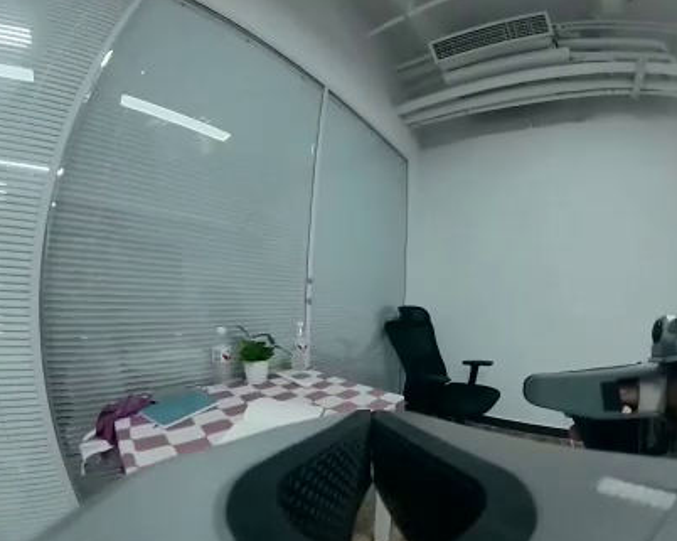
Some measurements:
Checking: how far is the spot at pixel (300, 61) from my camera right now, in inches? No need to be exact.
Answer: about 50 inches
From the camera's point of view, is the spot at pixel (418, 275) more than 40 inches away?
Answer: yes
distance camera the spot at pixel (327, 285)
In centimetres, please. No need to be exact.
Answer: about 145 centimetres
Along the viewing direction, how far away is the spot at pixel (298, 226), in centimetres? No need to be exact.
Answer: about 131 centimetres
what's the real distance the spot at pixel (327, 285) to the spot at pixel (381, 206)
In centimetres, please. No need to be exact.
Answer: about 84 centimetres
